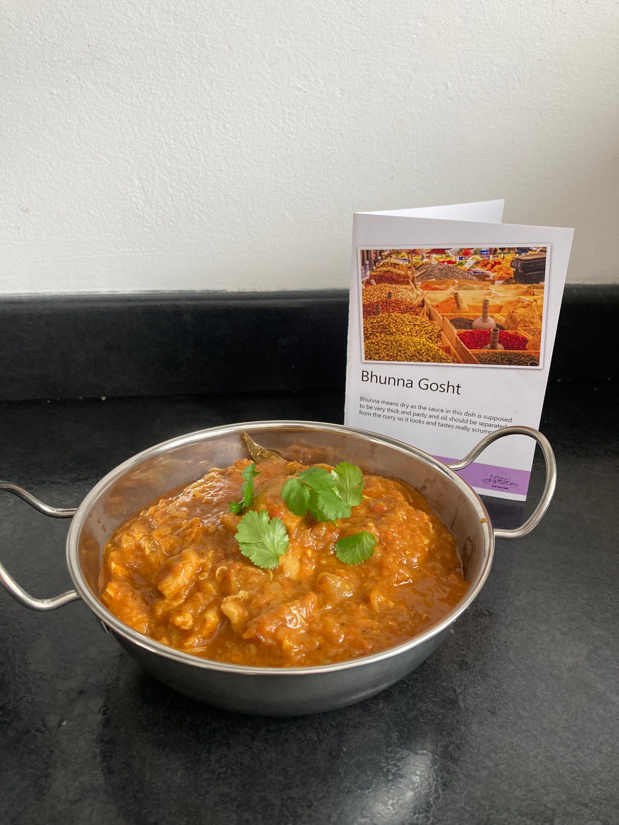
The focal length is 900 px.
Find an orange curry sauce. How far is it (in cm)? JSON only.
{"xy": [288, 598], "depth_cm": 38.1}
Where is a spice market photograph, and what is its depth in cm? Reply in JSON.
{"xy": [453, 304], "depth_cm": 45.2}
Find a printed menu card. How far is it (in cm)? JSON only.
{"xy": [454, 334], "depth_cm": 45.8}
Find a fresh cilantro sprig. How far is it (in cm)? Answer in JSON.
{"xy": [324, 492], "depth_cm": 40.9}
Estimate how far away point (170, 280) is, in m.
0.593
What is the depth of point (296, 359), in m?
0.600
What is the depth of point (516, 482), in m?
0.488
